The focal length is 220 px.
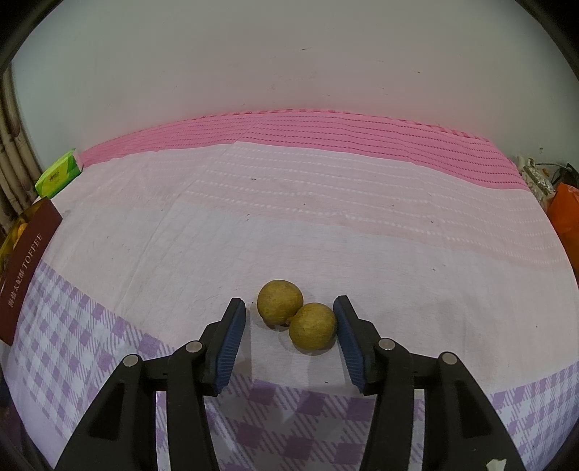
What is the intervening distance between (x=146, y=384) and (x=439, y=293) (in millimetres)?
168

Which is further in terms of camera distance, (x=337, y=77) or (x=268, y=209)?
(x=337, y=77)

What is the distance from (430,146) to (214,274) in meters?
0.327

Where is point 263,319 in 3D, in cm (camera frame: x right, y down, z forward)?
(-1.4, 3.9, 11.6)

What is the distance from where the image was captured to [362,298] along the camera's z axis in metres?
0.129

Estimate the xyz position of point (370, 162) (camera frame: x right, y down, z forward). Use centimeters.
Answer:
(9.2, -9.5, 22.8)

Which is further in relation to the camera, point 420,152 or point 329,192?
point 420,152

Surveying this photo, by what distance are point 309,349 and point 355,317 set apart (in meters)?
0.028

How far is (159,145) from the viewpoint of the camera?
31.3 centimetres

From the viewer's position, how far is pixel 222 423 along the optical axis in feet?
0.280

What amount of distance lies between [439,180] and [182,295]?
28.0 centimetres

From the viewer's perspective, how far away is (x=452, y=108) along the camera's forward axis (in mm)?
262

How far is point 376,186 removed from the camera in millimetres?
199

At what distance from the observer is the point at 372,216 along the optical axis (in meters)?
0.173

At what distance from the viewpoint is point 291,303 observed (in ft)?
0.366

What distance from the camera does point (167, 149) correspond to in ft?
0.976

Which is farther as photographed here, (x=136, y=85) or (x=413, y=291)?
(x=136, y=85)
